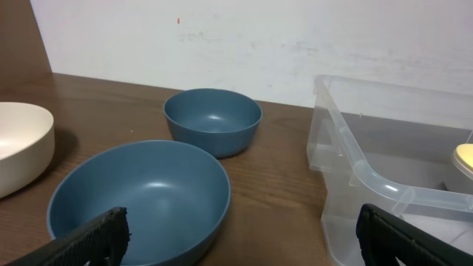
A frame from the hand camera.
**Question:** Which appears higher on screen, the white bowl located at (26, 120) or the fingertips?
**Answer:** In the picture, the white bowl located at (26, 120) appears higher than the fingertips.

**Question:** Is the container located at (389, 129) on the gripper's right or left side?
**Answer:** Looks like right.

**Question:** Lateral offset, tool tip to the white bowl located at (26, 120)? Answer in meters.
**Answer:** Maybe 0.308 m to the left.

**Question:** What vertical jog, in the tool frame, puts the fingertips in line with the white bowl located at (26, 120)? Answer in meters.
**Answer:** Shift 0.064 m down.

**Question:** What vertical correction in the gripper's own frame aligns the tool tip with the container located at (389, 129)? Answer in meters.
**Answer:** You'd move 0.106 m down.

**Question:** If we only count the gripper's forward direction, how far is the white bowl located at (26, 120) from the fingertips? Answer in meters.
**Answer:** Approximately 0.248 m.

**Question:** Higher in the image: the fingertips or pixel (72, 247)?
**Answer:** The fingertips are higher in the image.

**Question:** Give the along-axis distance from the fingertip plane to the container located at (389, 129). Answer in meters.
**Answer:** 0.310 m forward.

